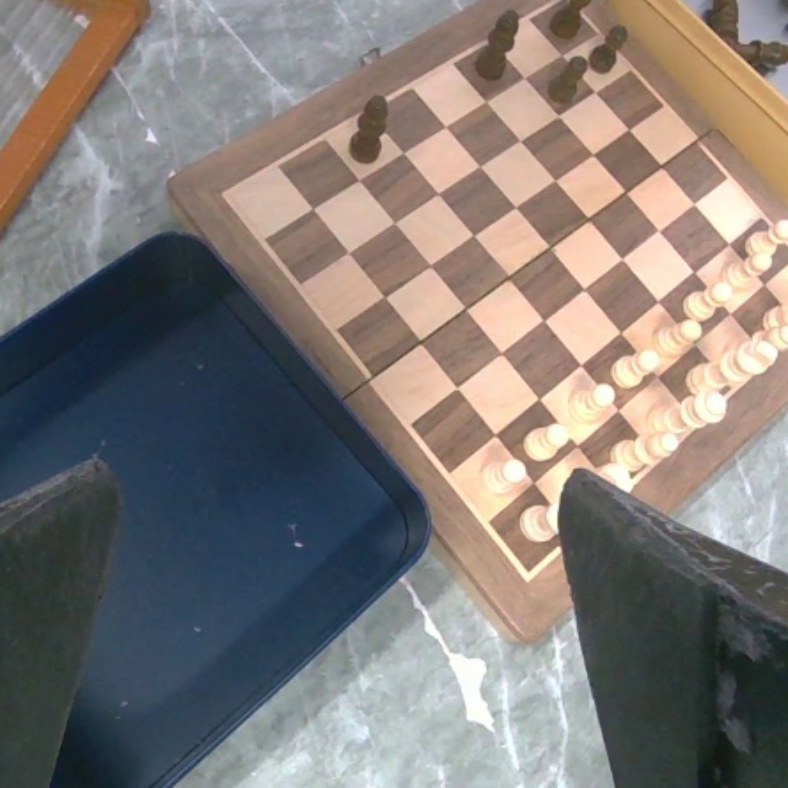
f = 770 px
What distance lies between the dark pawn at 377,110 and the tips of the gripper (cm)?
Roughly 27.1 centimeters
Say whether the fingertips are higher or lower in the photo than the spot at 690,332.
Lower
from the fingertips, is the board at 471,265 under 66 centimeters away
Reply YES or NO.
YES
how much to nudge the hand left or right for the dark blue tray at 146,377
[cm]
Left 10.5 centimeters
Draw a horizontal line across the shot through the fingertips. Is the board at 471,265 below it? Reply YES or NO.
NO
